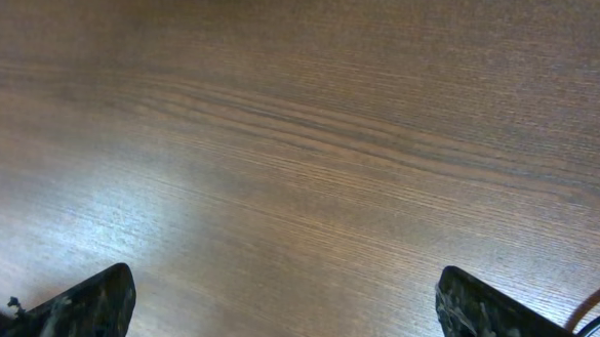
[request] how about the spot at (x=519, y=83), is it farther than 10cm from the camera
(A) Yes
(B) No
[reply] (A) Yes
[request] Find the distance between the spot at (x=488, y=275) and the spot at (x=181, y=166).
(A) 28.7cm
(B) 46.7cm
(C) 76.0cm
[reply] (A) 28.7cm
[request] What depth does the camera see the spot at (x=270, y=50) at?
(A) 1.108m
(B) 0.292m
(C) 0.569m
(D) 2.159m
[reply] (B) 0.292m
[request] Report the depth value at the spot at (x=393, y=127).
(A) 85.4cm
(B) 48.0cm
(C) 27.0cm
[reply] (C) 27.0cm
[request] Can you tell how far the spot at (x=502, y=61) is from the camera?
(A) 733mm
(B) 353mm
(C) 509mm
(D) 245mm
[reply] (D) 245mm
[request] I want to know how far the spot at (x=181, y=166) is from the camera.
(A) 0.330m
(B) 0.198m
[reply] (A) 0.330m
